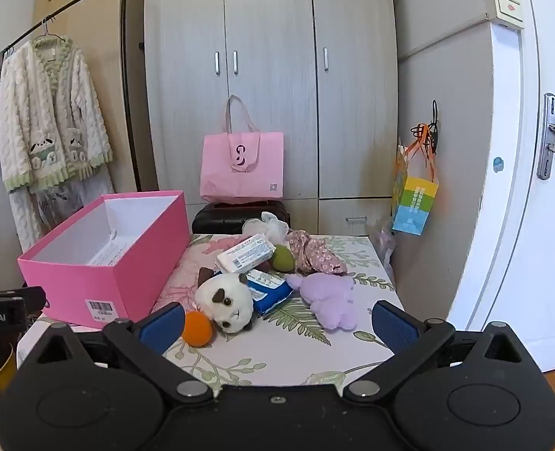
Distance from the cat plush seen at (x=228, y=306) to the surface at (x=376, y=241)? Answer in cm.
106.1 cm
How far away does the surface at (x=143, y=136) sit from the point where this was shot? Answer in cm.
131.7 cm
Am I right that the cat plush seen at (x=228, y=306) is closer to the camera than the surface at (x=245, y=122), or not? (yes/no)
yes
